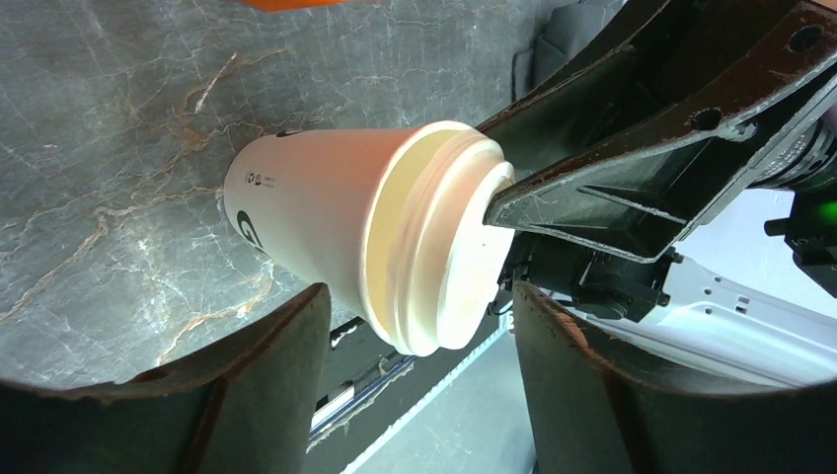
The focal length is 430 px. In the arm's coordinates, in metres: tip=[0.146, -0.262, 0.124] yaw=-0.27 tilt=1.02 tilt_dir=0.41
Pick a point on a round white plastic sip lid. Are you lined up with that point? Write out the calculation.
Round white plastic sip lid: at (448, 252)
Spot straight below the gripper: (419, 291)
Error right in the image: about 0.000 m
Error up in the image: about 0.018 m
Image right, in the arm's axes = (cos(yaw), sin(yaw)) = (cos(-0.27), sin(-0.27)) = (0.964, -0.267)
Image up, in the arm's axes = (-sin(yaw), cos(yaw)) = (0.267, 0.964)
Move = error right * image right + error up * image up = 0.000 * (0.964, -0.267) + 0.018 * (0.267, 0.964) = (0.005, 0.017) m
Target = tip + move = (0.146, -0.262) + (0.005, 0.017) = (0.151, -0.245) m
Length of the move = sqrt(0.005^2 + 0.017^2) = 0.018 m
Lined up (within 0.02 m)? 0.018 < 0.02, so yes
